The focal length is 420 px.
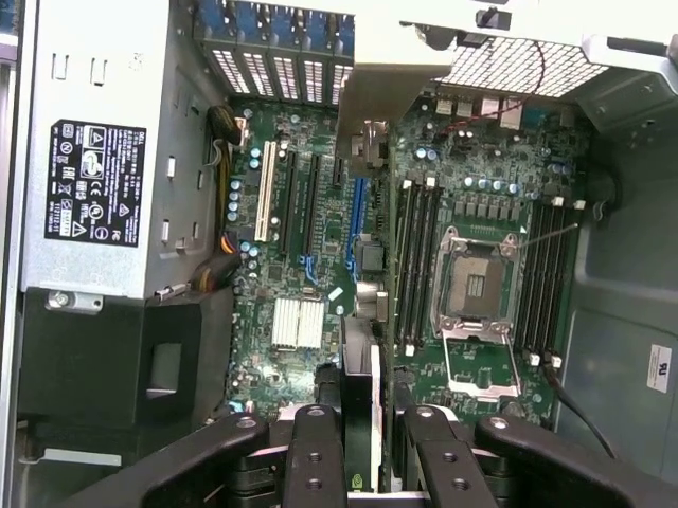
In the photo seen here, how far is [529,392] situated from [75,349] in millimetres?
370

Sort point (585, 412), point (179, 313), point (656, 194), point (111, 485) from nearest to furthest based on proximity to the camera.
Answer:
point (111, 485), point (179, 313), point (656, 194), point (585, 412)

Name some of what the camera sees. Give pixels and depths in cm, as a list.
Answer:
- gpu (360, 406): 11.9 cm

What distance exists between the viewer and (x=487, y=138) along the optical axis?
37.3cm

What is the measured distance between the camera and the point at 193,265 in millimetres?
311

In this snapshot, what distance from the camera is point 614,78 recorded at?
0.276 metres

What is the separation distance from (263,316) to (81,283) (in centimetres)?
17.1

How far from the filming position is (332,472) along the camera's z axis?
79 millimetres

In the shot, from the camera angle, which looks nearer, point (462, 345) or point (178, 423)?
point (178, 423)

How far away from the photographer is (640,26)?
0.797ft

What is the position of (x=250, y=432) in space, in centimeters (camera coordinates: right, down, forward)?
(-2.0, 4.0, 9.6)

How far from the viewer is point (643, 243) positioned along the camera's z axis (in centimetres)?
30.6

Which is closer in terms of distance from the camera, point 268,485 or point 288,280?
point 268,485

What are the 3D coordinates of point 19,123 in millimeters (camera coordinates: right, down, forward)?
(-167, -72, 217)

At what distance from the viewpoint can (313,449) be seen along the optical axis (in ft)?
0.287

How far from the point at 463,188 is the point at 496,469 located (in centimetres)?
31.0

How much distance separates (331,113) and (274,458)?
323 millimetres

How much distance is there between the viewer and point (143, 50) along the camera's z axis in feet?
0.722
